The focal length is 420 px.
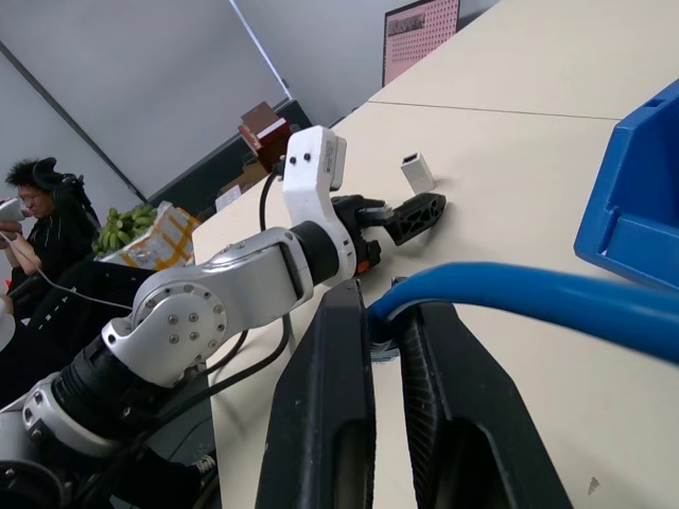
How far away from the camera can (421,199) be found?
1.115 feet

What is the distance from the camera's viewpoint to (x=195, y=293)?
245 millimetres

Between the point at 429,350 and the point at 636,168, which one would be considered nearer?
the point at 429,350

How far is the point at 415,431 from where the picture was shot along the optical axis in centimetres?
7.0

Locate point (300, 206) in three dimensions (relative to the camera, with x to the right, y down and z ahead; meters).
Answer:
(-0.025, -0.037, 0.303)

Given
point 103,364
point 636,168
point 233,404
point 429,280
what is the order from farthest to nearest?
point 233,404 > point 103,364 > point 636,168 > point 429,280

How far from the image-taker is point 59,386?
24.4cm

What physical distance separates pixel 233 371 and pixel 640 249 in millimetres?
284

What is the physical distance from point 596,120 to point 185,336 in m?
0.347

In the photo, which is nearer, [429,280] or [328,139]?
[429,280]

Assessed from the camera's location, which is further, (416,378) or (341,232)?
(341,232)

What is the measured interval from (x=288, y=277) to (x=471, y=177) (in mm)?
194

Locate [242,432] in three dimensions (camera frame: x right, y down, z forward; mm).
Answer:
(-63, 117, 283)

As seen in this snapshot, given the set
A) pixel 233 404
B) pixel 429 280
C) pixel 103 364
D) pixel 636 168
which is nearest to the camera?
pixel 429 280

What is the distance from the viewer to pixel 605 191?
186 mm

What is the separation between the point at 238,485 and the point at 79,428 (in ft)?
0.319

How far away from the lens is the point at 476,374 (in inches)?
2.61

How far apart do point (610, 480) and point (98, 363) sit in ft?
0.848

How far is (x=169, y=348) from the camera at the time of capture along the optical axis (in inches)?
9.55

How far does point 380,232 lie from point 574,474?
24.5 centimetres

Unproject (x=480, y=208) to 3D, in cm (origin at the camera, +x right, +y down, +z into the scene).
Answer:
(11.4, -3.9, 33.1)

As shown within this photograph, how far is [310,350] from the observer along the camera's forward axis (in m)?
0.072

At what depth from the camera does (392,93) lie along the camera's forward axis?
0.666 meters
